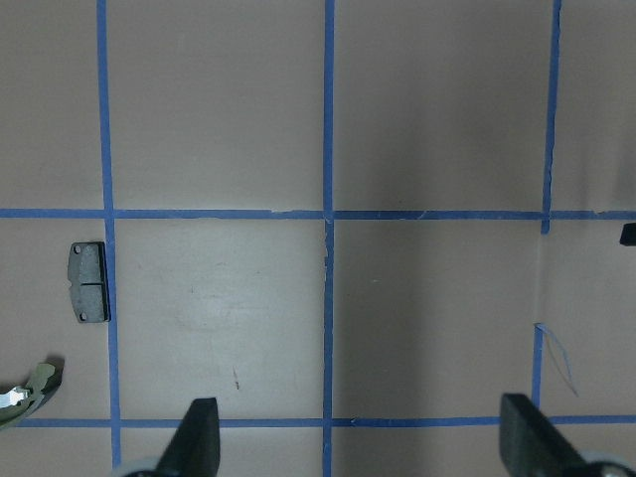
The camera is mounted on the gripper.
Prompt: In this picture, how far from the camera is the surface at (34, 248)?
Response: approximately 506 millimeters

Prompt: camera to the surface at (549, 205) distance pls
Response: approximately 514 millimeters

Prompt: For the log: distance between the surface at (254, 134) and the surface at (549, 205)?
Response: approximately 335 millimeters

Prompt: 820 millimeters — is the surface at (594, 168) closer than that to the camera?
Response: yes

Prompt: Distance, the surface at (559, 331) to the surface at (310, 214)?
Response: approximately 316 millimeters

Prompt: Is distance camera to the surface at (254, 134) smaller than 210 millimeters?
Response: no

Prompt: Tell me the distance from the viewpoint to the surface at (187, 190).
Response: approximately 504 millimeters

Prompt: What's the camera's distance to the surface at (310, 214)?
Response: approximately 509 millimeters

